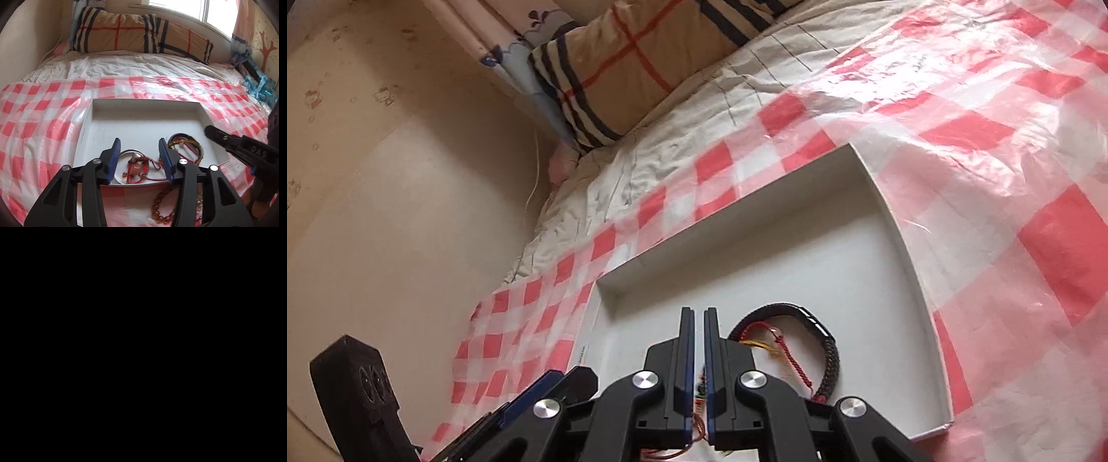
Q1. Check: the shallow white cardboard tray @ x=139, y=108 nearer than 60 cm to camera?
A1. yes

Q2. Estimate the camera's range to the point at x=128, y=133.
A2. Close to 22.2 cm.

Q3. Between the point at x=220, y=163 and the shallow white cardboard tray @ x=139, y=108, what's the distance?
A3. About 24.0 cm apart.

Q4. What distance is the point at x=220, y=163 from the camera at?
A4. Depth: 17.1 cm.

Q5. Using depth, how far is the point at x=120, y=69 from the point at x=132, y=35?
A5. Just about 34.1 cm.

